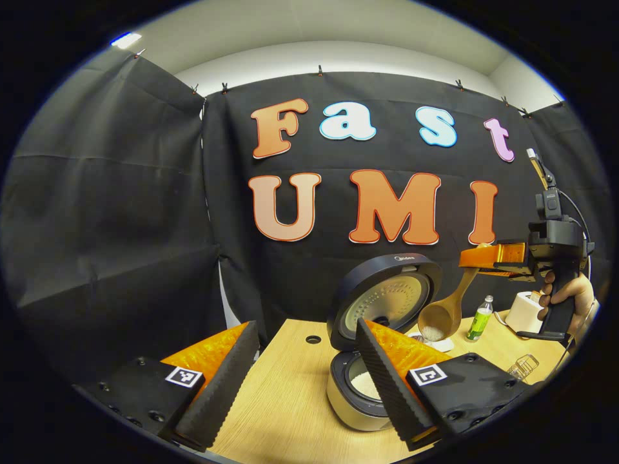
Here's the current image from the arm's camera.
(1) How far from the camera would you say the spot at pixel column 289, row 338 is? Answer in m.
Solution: approx. 0.656 m
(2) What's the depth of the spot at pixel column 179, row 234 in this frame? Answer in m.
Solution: approx. 0.701 m
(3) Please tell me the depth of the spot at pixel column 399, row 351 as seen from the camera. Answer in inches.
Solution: approx. 3.6 in
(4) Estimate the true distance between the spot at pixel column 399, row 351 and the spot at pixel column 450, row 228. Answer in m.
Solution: approx. 0.781 m
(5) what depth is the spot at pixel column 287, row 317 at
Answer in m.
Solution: approx. 0.932 m
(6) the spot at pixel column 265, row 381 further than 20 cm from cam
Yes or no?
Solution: yes
